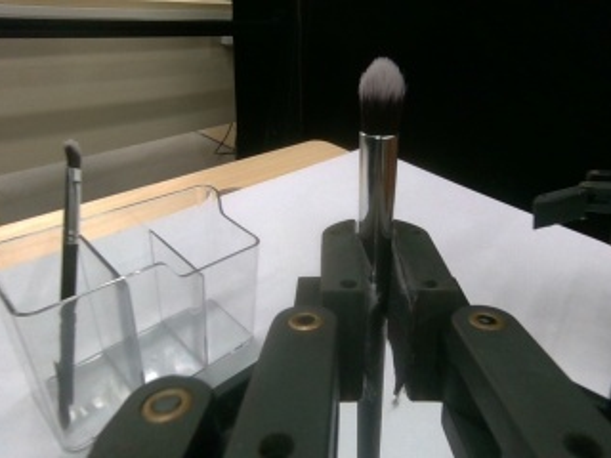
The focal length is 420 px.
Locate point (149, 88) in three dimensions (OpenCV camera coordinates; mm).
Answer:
(-574, -521, 1573)

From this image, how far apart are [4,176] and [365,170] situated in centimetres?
176.1

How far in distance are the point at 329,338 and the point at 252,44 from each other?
4.585ft

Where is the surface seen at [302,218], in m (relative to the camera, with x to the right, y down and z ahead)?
(-0.002, -0.012, 0.454)

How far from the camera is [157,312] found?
0.221 meters

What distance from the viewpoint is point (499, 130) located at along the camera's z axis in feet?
3.232

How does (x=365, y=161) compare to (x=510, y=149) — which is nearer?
(x=365, y=161)

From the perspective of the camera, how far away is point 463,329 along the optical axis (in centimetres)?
6.7

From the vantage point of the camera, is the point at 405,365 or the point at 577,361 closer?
the point at 405,365

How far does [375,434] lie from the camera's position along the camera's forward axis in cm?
11.1

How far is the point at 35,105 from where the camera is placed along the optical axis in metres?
1.315

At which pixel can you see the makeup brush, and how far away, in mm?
(375, 182), 85 mm

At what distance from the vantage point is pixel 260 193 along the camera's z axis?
492 millimetres

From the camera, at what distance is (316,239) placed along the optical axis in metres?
0.421

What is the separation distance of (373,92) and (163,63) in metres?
1.688

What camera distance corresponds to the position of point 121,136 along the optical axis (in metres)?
1.570

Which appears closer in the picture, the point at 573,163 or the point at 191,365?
the point at 191,365

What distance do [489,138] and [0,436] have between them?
3.459 feet
